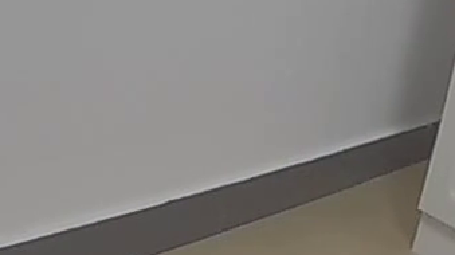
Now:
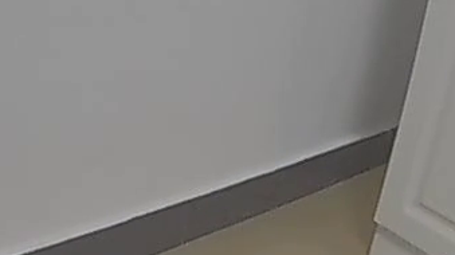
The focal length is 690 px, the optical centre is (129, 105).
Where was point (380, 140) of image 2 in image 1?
[425, 131]
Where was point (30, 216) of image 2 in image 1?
[64, 194]
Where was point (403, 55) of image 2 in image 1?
[444, 48]
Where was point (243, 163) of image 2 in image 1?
[283, 151]
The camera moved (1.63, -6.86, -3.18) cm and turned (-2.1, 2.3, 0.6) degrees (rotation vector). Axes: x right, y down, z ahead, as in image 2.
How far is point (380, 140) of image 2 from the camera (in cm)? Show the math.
Match in image 1: (425, 131)
Lens distortion: too large to triangulate
Depth ≈ 144.7 cm
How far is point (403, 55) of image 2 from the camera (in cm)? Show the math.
Match in image 1: (444, 48)
Lens distortion: too large to triangulate
Depth ≈ 138.4 cm
